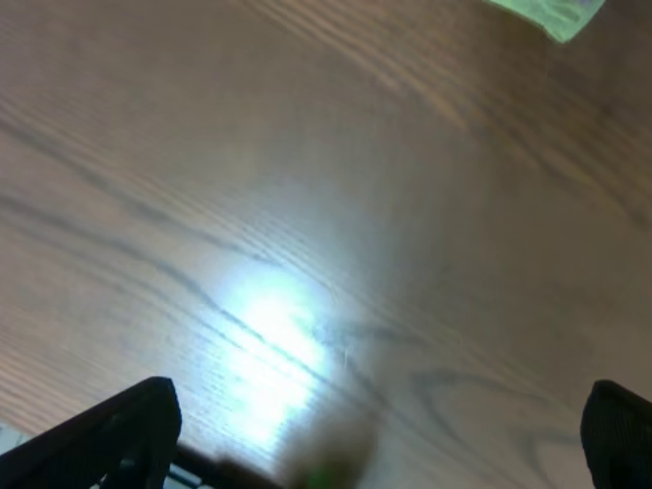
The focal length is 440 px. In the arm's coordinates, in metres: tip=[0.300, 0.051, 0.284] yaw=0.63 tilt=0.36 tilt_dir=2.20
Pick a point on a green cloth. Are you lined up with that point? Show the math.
Green cloth: pixel (565, 22)
Where the gripper would land: (375, 251)
Offset right in the picture ~ 0.148 m
Offset up in the picture ~ 0.186 m
Picture right, in the arm's axes = (cos(yaw), sin(yaw)) = (cos(0.63), sin(0.63)) = (0.808, 0.589)
Picture up, in the arm's axes = (-sin(yaw), cos(yaw)) = (-0.589, 0.808)
Move = offset right * picture right + offset up * picture up = 0.148 * (0.808, 0.589) + 0.186 * (-0.589, 0.808) = (0.010, 0.237) m
New position = tip + move = (0.300, 0.051) + (0.010, 0.237) = (0.310, 0.288) m
Distance to move = sqrt(0.010**2 + 0.237**2) = 0.237 m
Lined up (within 0.02 m)? 0.237 >= 0.02, so no
